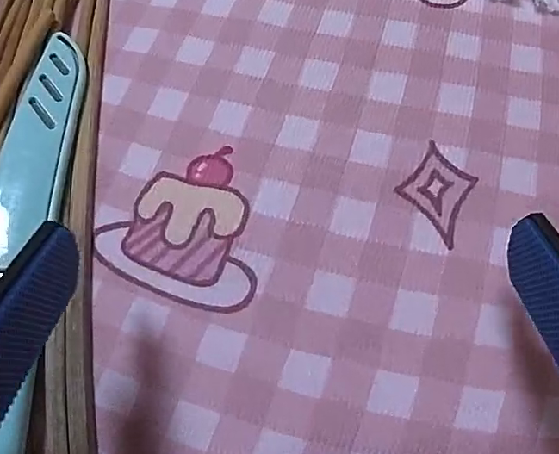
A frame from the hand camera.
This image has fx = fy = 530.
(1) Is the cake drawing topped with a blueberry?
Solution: No, a cherry.
(2) Range to the pink checked cloth at (378,101) (millimeters)? Leave out the unit.
Solution: 170
(3) what is distance of the light blue sheathed knife at (34,146) to the camera
Use millimeters. Leave out the unit.
Solution: 163
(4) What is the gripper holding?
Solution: Nothing.
(5) How far are the light blue sheathed knife at (34,146) and the pink checked cloth at (378,101) from each other (millimeters)? Leave out the unit.
Solution: 116
(6) distance camera point (360,330)
Use millimeters. Leave out the unit.
Solution: 144
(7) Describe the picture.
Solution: Two dark blue gripper fingers are open over a pink checked surface printed with a cake and a diamond-like sparkle, with wooden sticks and a light blue slotted object along the left side.
